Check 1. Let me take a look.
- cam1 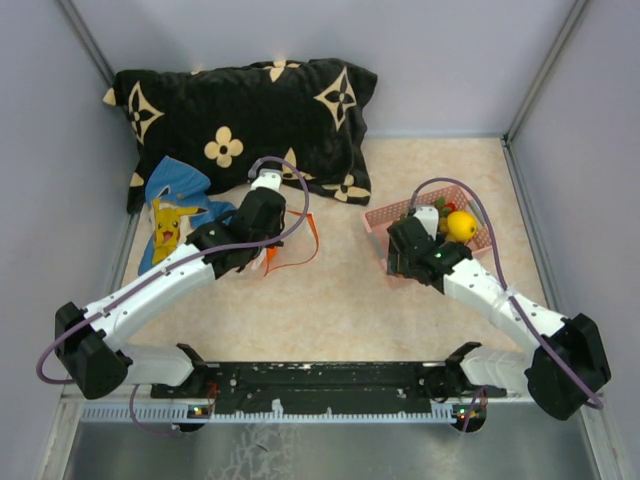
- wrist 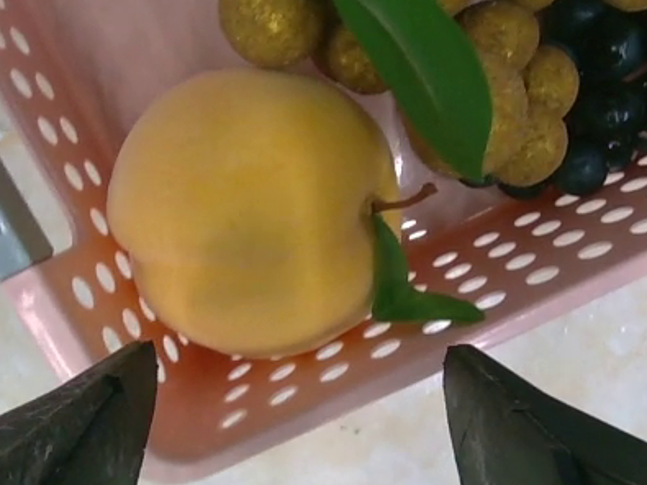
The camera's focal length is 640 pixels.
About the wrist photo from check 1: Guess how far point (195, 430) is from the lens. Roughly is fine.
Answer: approx. 17 centimeters
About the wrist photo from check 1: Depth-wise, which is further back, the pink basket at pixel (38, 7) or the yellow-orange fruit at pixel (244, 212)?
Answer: the pink basket
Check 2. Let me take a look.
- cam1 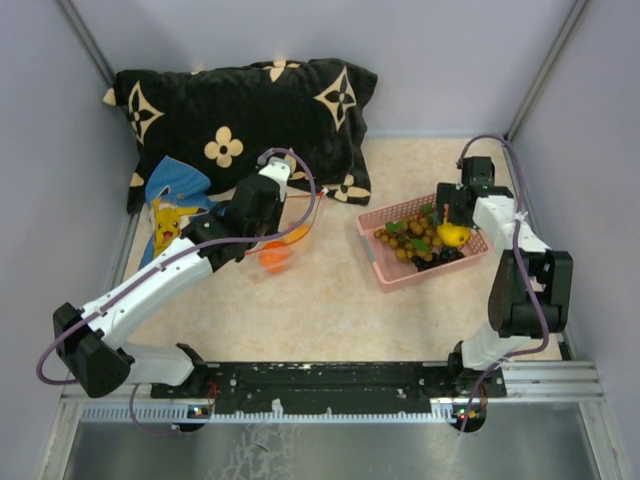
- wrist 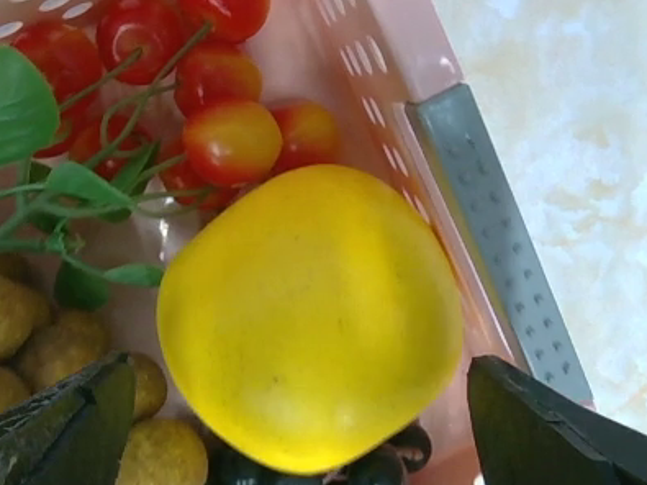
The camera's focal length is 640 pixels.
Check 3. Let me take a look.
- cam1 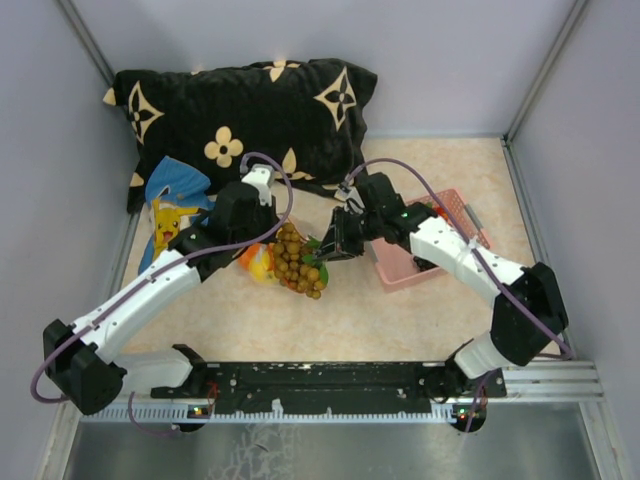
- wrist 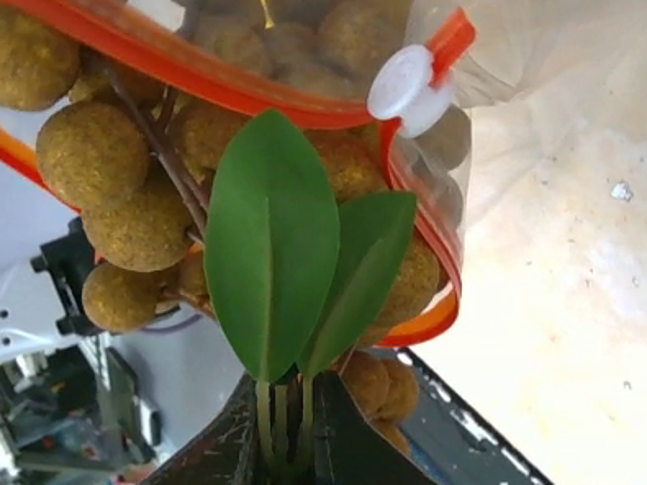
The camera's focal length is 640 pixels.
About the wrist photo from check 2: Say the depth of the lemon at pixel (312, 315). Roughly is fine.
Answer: approx. 14 centimeters
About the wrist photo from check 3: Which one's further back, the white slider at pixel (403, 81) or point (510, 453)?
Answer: point (510, 453)
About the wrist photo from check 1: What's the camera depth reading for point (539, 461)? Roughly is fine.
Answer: approx. 9 centimeters
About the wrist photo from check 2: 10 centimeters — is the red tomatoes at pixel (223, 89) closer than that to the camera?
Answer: no
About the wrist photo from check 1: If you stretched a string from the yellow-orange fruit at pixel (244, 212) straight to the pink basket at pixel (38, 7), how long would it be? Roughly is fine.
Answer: approx. 12 centimeters
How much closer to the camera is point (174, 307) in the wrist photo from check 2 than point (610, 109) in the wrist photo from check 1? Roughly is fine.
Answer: 3 centimeters
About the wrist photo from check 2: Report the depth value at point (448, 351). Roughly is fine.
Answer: approx. 15 centimeters
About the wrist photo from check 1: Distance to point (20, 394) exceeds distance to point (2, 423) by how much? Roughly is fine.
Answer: approx. 14 centimeters
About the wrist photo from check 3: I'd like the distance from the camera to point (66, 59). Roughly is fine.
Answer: approx. 12 centimeters
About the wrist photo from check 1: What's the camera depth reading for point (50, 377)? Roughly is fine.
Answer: approx. 24 centimeters
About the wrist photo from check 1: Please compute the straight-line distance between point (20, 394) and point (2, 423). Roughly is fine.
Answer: approx. 16 centimeters
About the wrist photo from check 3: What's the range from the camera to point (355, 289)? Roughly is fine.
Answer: approx. 12 centimeters
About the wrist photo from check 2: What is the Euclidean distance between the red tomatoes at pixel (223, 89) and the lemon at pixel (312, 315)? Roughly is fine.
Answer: approx. 7 centimeters
